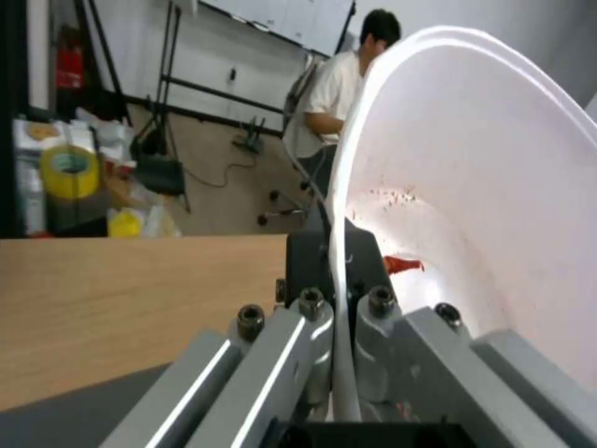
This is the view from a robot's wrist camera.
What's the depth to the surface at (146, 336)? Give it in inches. It's roughly 20.6 inches from the lens.
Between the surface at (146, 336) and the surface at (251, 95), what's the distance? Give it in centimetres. It comes to 285.1 centimetres.
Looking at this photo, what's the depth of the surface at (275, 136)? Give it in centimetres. Looks like 361.2 centimetres.
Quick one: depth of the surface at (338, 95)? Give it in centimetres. The camera is 192.7 centimetres from the surface at (338, 95).
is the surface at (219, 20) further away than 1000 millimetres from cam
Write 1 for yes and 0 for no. 1
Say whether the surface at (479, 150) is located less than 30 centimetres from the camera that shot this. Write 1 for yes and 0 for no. 1
